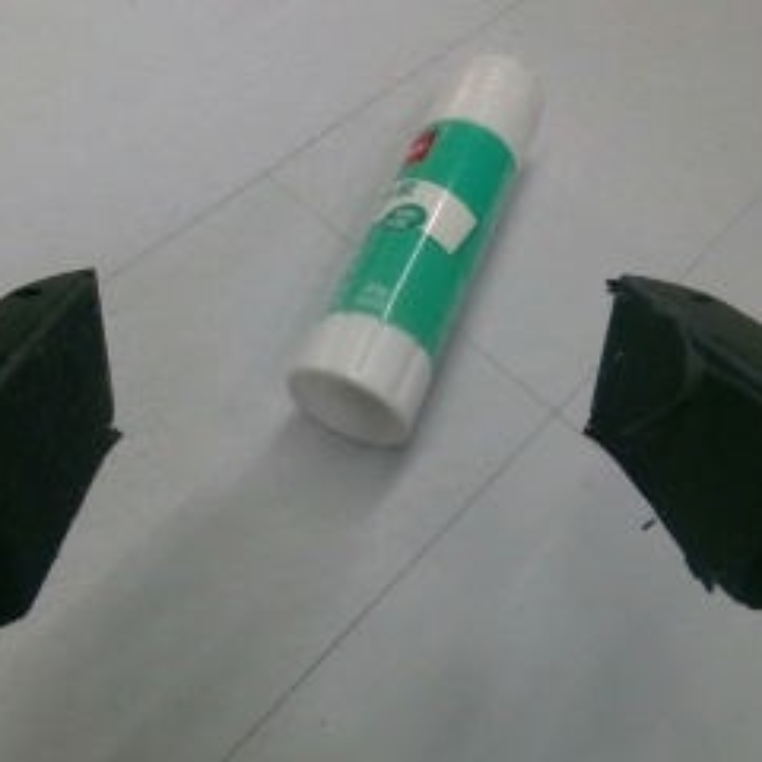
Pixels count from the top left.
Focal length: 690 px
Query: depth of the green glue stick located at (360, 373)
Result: 122 millimetres
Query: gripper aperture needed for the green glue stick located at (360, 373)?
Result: 23 millimetres
